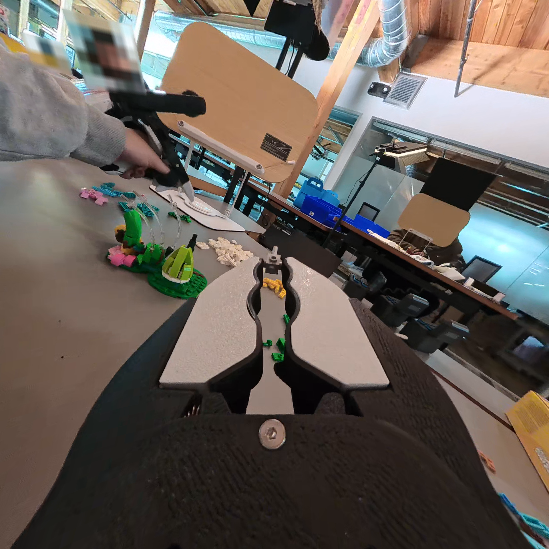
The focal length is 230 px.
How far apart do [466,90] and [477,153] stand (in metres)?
0.817

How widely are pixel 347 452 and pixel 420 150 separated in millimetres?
1936

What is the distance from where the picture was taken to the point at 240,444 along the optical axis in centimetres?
4.8

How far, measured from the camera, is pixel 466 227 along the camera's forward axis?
3213mm

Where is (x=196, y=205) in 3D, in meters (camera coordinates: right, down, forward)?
(-0.202, -0.178, 0.594)

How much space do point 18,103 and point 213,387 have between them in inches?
12.65

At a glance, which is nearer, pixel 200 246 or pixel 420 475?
pixel 420 475

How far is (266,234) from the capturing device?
72.9cm

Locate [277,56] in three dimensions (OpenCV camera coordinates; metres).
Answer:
(0.046, -3.655, 3.861)

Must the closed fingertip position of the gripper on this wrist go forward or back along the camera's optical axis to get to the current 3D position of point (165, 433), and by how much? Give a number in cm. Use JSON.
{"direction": "back", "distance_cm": 9.5}

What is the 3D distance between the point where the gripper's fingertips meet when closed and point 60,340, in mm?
153

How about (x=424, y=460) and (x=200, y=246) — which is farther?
(x=200, y=246)

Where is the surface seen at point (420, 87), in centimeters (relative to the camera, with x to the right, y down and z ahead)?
(205.9, -264.5, 325.5)

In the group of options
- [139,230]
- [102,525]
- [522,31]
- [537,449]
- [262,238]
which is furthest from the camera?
[522,31]

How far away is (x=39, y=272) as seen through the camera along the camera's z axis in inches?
7.68

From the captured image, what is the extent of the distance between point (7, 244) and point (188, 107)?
29.8cm

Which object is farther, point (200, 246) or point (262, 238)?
point (262, 238)

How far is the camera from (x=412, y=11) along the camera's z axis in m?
2.820

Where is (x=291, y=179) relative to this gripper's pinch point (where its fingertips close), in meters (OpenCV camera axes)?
(0.229, -1.238, 2.893)

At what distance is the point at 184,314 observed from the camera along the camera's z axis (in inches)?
3.44

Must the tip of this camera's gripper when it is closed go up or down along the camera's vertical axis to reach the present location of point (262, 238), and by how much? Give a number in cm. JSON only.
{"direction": "up", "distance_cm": 10.7}

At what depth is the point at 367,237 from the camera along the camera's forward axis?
159.9cm

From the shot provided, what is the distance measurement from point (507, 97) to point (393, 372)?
4471mm

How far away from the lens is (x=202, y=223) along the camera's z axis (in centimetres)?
51.6

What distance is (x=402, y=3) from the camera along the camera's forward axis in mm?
2071

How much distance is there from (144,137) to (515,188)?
14.120 ft

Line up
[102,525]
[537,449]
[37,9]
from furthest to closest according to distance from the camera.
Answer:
[37,9], [537,449], [102,525]
